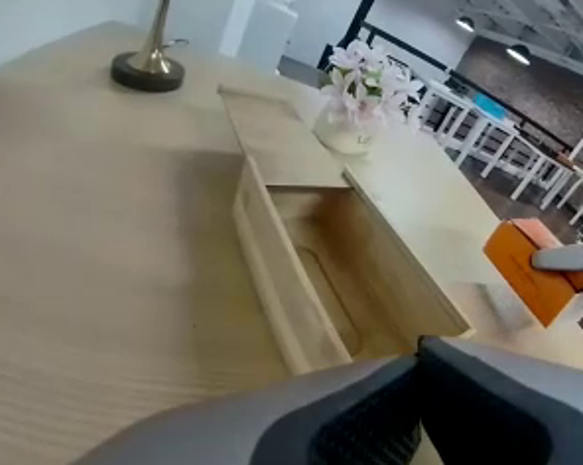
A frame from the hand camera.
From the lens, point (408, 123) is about 49 cm away.
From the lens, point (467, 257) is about 41 cm away.
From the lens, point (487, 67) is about 410 cm away.
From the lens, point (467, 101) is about 246 cm away.
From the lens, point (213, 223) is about 33 cm away.
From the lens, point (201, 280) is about 28 cm away.
